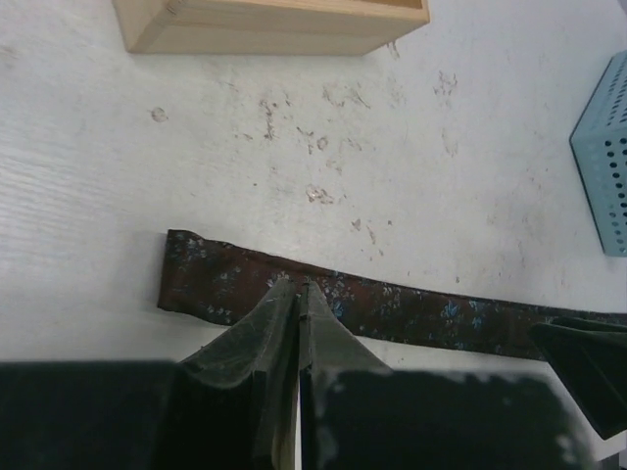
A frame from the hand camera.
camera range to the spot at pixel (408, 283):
30.6 centimetres
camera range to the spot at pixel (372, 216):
28.4 centimetres
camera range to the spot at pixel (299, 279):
23.5 centimetres
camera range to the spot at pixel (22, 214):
15.9 centimetres
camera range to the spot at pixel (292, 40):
21.9 centimetres
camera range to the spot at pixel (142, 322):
18.6 centimetres
